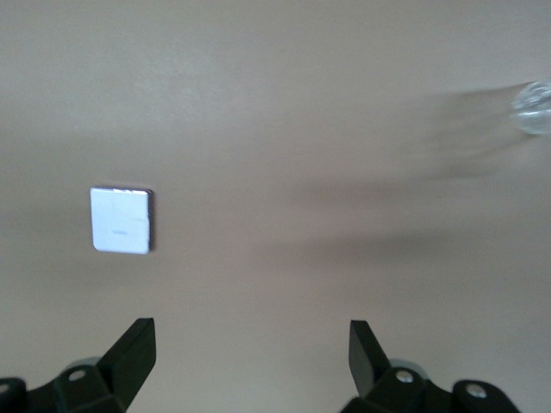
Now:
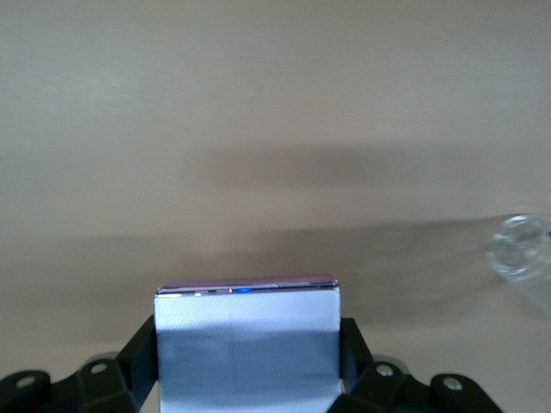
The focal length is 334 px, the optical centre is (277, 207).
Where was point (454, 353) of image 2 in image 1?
[493, 199]
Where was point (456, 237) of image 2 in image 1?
[486, 103]
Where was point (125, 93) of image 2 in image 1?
[256, 21]
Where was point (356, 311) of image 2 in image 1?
[413, 164]
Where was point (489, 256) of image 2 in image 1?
[515, 117]
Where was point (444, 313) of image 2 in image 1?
[482, 165]
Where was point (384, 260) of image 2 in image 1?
[431, 123]
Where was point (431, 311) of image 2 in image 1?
[471, 164]
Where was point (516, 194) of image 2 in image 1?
[532, 65]
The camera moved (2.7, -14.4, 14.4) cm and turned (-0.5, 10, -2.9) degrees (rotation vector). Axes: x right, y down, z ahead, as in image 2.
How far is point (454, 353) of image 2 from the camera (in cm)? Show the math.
Same point in image 1: (493, 199)
Lens distortion: small
With the camera's turn undone = (493, 199) rotated by (0.5, -10, 2.9) degrees = (418, 205)
Shift in y = 205 - 353 = -148 px
Pixels from centre = 205 - 207 = -2 px
Depth = (focal length * move down - pixels from centre * move ahead) / shift = (334 * (-14.4) - (-2) * 14.4) / (-148) = (-4809.6 - (-28.8)) / (-148) = -4780.8 / (-148) = 32.3 cm
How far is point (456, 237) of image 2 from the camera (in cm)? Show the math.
Same point in image 1: (486, 103)
Lens distortion: small
With the camera's turn undone = (486, 103) rotated by (0.5, -10, 2.9) degrees = (417, 117)
Shift in y = 117 - 237 = -120 px
Pixels from centre = 117 - 207 = -90 px
Depth = (focal length * move down - pixels from centre * move ahead) / shift = (334 * (-14.4) - (-90) * 14.4) / (-120) = (-4809.6 - (-1296)) / (-120) = -3513.6 / (-120) = 29.3 cm
